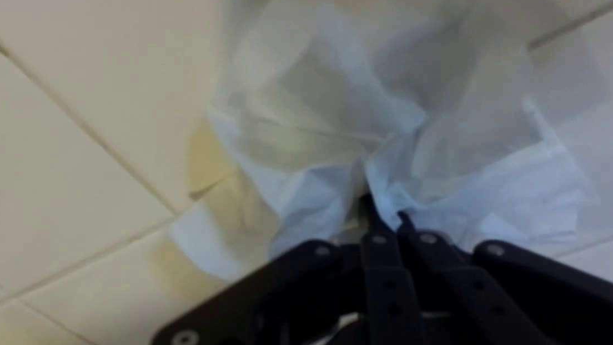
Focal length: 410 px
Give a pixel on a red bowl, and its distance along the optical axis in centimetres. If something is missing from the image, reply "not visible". not visible
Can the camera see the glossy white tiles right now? yes
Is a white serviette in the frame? yes
